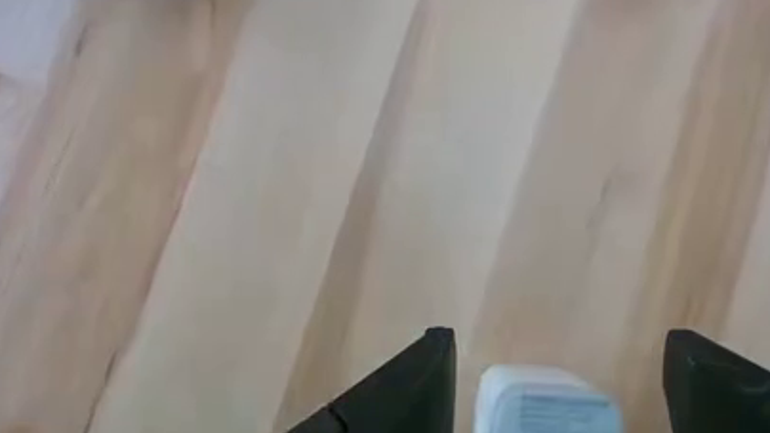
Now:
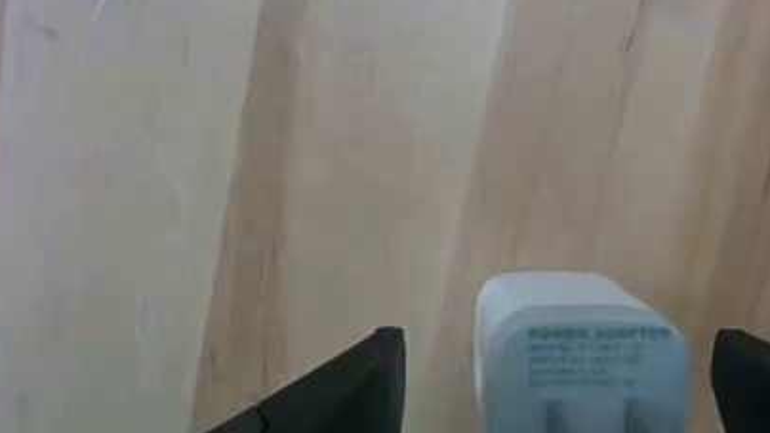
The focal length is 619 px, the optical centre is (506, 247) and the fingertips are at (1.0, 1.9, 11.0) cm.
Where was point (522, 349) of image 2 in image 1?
[517, 408]
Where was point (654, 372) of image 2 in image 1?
[599, 430]
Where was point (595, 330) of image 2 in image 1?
[564, 400]
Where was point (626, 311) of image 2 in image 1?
[583, 391]
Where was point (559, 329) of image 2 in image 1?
[541, 396]
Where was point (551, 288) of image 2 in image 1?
[535, 373]
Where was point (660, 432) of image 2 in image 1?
out of view
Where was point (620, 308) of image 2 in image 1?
[580, 388]
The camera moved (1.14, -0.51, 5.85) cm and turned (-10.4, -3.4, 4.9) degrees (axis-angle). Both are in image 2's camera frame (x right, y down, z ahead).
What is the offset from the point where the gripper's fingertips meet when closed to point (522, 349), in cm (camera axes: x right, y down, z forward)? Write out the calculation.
Match in image 1: (517, 408)
Lens distortion: small
Without the rotation = (517, 408) rotated by (10.4, 3.4, -4.9) degrees = (562, 290)
Shift in y = 290 - 349 = -59 px
Pixels from centre = 290 - 247 = 43 px
Depth = (focal length * move down - pixels from centre * move ahead) / shift = (619 * (-0.51) - 43 * 5.85) / (-59) = (-315.69 - 251.55) / (-59) = -567.24 / (-59) = 9.6 cm
Right of the camera = (x - centre x) * depth / focal length = (522 - 506) * 9.6 / 619 = 0.2 cm
Down from the camera = (y - centre y) * depth / focal length = (349 - 247) * 9.6 / 619 = 1.6 cm
From the fingertips = (right, down, depth) - fingertips = (0.2, 1.6, 9.6) - (1.0, 1.9, 11.0) = (-0.8, -0.3, -1.4) cm
Between the fingers? yes
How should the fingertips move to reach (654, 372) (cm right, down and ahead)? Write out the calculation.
Match in image 1: (599, 430)
Lens distortion: small
Without the rotation = (599, 430) rotated by (10.4, 3.4, -4.9) degrees = (643, 304)
Shift in y = 304 - 372 = -68 px
Pixels from centre = 304 - 247 = 57 px
Depth = (focal length * move down - pixels from centre * move ahead) / shift = (619 * (-0.51) - 57 * 5.85) / (-68) = (-315.69 - 333.45) / (-68) = -649.14 / (-68) = 9.5 cm
Right of the camera = (x - centre x) * depth / focal length = (654 - 506) * 9.5 / 619 = 2.3 cm
Down from the camera = (y - centre y) * depth / focal length = (372 - 247) * 9.5 / 619 = 1.9 cm
From the fingertips = (right, down, depth) - fingertips = (2.3, 1.9, 9.5) - (1.0, 1.9, 11.0) = (1.3, 0.0, -1.5) cm
Between the fingers? yes
